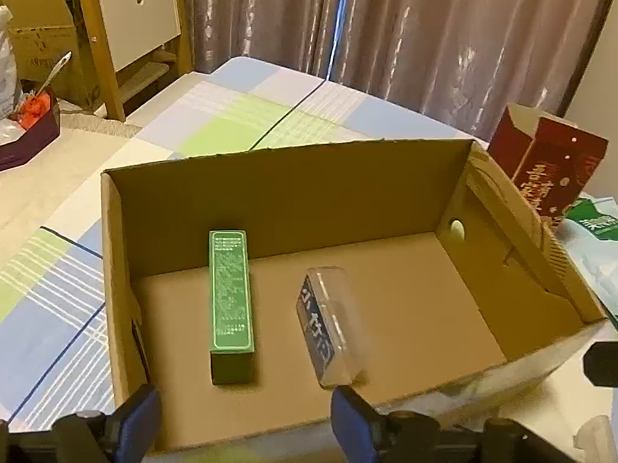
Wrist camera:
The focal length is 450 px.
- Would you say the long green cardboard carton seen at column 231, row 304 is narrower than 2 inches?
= yes
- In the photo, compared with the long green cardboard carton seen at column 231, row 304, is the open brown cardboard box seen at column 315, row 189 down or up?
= up
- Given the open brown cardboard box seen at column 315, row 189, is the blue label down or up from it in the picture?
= down
